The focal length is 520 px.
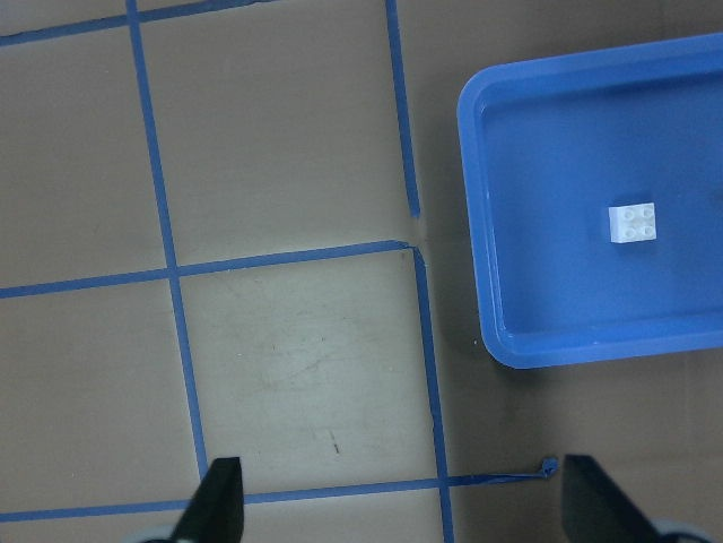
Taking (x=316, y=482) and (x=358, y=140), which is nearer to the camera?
(x=358, y=140)

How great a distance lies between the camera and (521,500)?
51.7 centimetres

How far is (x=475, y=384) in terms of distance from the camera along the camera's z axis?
0.51 metres

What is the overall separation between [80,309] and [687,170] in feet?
1.95

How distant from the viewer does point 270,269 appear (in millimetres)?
509

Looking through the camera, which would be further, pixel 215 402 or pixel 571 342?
pixel 215 402

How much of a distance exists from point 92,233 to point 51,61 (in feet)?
0.55

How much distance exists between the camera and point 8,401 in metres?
0.54

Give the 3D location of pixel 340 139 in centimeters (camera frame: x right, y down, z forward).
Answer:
(-2.4, -12.3, 49.1)

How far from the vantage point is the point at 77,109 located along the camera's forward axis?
1.654 feet

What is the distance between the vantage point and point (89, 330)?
52.7 cm

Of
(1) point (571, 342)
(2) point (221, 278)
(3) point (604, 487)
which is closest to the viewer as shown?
(3) point (604, 487)

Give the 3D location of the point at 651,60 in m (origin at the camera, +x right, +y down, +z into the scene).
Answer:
(0.237, -0.174, 0.433)

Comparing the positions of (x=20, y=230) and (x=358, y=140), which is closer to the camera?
(x=358, y=140)

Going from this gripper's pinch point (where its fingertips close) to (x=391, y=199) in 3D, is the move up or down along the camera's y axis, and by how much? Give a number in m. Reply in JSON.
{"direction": "up", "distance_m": 0.125}

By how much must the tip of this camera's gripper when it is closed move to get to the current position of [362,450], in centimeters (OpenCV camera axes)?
(-1.6, 12.1, 36.2)

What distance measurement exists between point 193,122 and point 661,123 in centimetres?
43.1

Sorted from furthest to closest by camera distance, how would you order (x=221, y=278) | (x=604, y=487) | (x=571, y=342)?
(x=221, y=278) → (x=571, y=342) → (x=604, y=487)

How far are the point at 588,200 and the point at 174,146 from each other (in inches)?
15.46

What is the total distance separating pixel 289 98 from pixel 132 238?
20.5cm

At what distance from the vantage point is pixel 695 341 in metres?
0.46

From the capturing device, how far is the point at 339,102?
48.7 centimetres

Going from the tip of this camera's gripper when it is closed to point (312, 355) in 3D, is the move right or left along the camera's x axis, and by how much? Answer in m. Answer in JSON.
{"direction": "left", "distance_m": 0.065}

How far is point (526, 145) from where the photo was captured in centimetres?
47.8

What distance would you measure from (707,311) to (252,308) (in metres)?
0.43

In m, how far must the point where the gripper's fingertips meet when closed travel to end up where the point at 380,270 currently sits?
0.35

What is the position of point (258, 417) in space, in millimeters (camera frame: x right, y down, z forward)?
(-109, 148, 526)
